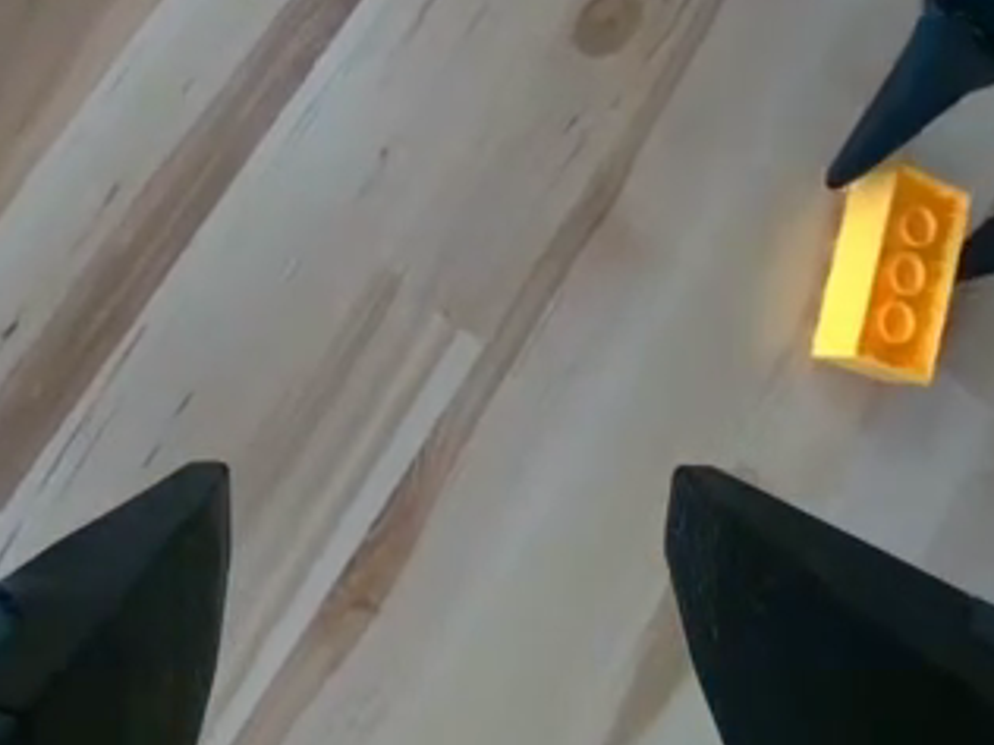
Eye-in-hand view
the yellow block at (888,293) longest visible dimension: 0.068 meters.
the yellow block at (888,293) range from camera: 0.320 meters.
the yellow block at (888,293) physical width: 0.037 meters.
